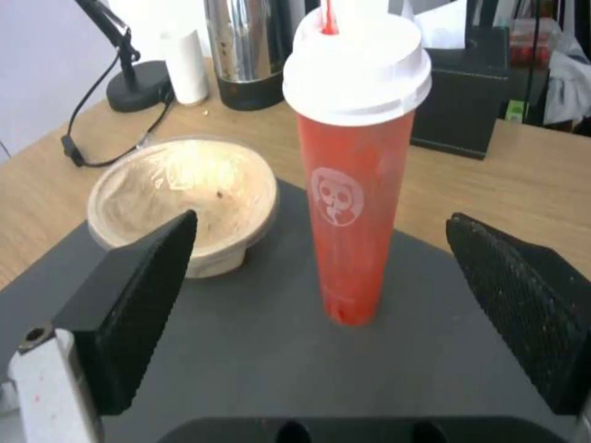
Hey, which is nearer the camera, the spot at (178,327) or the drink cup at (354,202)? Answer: The drink cup at (354,202).
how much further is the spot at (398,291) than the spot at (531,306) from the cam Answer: 8.8 inches.
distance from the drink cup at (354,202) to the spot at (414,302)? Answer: 5.7 inches.
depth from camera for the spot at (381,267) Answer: 9.8 inches.
